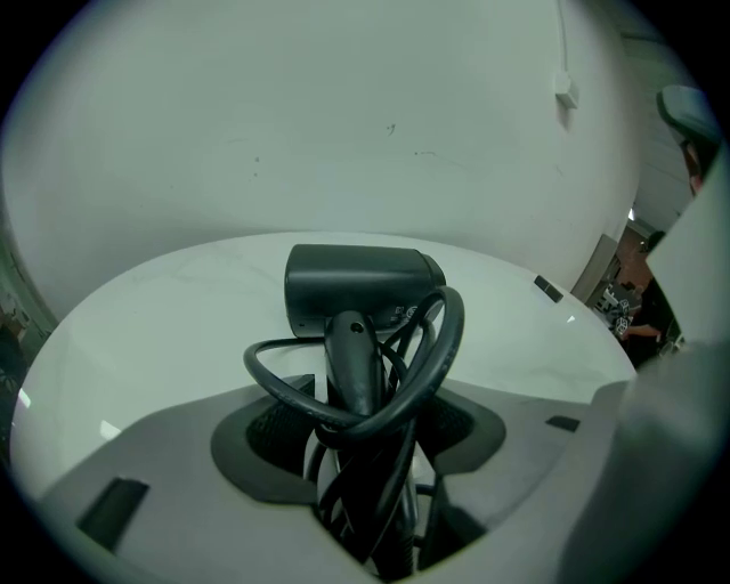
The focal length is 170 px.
* **the spot at [481, 156] to the spot at [305, 318] depth separation:** 170 millimetres
* **depth of the spot at [311, 291]:** 111 millimetres
* **depth reading for the spot at [368, 159]:** 278 millimetres
* **farther one between the spot at [233, 265] and the spot at [365, 160]:** the spot at [365, 160]
* **depth reading for the spot at [260, 153]:** 235 millimetres
